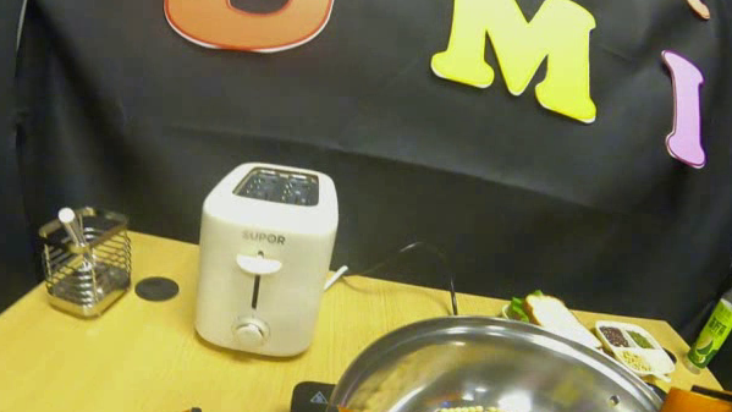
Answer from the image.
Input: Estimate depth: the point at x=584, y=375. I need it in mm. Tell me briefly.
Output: The point at x=584, y=375 is at a depth of 254 mm.
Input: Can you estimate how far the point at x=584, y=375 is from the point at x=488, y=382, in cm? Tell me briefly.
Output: Straight-line distance, the point at x=488, y=382 to the point at x=584, y=375: 8.6 cm.
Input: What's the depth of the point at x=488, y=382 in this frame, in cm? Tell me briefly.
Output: Looking through the camera, the point at x=488, y=382 is about 26.6 cm away.
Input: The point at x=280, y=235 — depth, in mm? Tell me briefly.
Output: The camera is separated from the point at x=280, y=235 by 283 mm.
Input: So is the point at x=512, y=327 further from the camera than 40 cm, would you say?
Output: No.
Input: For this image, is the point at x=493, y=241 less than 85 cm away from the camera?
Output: Yes.
